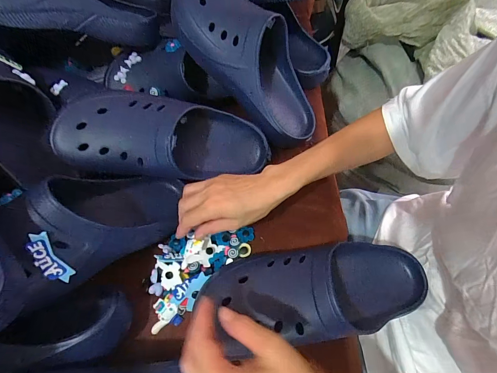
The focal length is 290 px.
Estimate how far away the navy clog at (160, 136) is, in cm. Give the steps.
Opposite edges: (50, 128), (269, 149)
Physical size ≈ 29.8 cm
Size in pixels = √((269 - 50)² + (149 - 128)²) = 220 px
Distance = focal length · physical size / size in pixels = 290 · 29.8 / 220 = 39.3 cm
